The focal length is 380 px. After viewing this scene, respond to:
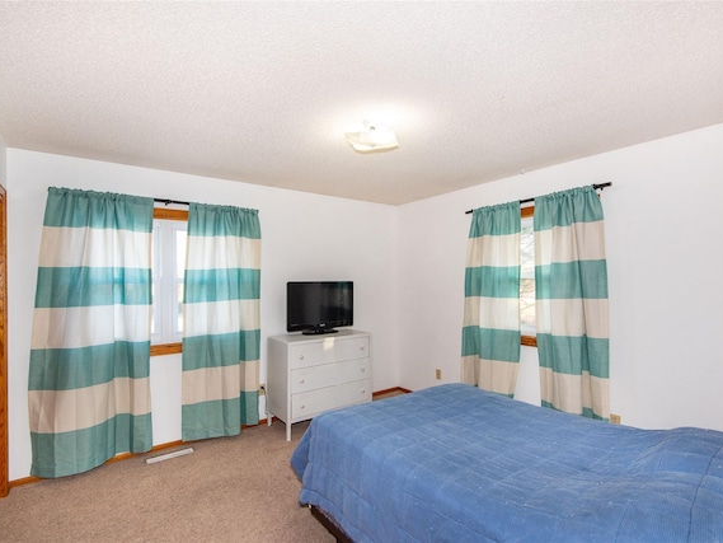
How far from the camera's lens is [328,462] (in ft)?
6.68

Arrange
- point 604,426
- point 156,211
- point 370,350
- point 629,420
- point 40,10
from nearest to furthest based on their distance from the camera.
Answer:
point 40,10, point 604,426, point 629,420, point 156,211, point 370,350

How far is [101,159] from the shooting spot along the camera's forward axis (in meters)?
3.14

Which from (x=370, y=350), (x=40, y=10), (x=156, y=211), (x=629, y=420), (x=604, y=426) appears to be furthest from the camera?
(x=370, y=350)

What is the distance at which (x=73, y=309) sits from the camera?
2.95 m

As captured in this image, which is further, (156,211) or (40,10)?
(156,211)

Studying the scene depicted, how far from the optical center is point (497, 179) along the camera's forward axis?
12.4 ft

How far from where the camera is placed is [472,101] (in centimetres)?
212

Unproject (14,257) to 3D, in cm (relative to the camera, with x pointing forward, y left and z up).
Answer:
(288, 253, 10)

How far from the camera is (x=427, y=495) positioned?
1.49 m

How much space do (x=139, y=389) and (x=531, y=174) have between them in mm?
3885

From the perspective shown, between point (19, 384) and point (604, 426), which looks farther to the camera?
point (19, 384)

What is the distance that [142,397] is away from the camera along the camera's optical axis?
322cm

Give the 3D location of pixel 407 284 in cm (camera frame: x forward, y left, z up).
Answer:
(486, -59, -16)

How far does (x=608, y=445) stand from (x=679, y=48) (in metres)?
1.82

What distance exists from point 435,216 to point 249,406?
9.33 ft

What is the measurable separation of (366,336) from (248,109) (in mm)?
2537

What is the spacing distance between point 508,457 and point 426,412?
2.09 ft

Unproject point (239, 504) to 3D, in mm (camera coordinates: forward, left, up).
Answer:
(2561, 803, -1539)

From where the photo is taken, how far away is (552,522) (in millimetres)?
1217

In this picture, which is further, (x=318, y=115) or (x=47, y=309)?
(x=47, y=309)

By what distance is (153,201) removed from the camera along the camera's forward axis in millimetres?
3318

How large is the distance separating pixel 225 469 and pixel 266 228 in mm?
2225
